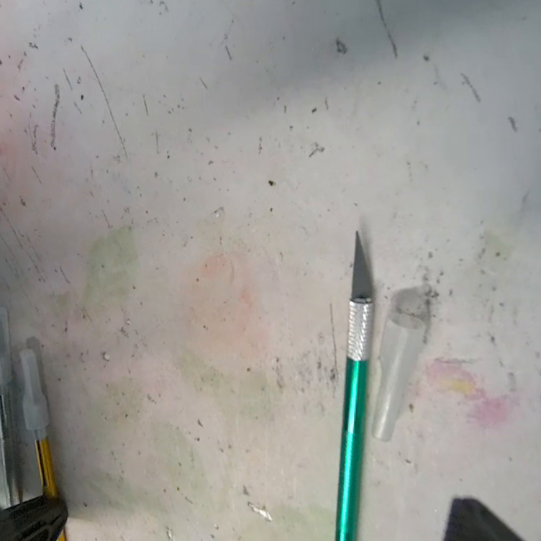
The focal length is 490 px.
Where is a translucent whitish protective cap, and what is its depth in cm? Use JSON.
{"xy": [406, 323], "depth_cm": 16.5}
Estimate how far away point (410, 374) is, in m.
0.170
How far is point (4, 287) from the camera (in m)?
0.281
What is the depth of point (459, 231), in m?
0.155
